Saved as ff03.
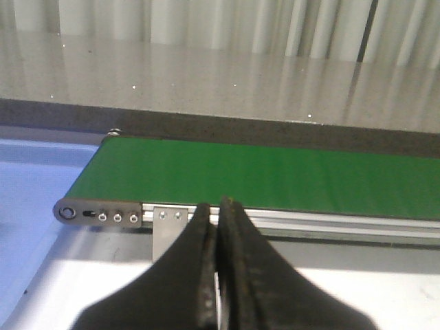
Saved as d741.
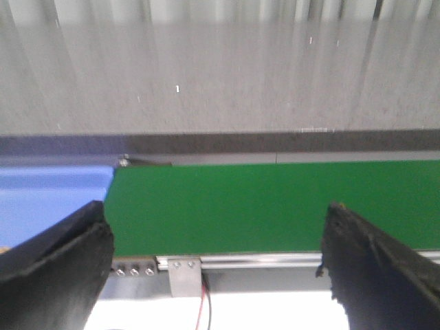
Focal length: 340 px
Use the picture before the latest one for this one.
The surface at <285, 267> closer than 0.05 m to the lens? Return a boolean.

False

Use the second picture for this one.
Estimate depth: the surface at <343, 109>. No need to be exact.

Seen from the camera, the surface at <343, 109> lies at a depth of 0.53 m.

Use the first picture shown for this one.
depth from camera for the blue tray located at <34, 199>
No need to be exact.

The z-distance from the camera to the blue tray located at <34, 199> is 0.42 m.

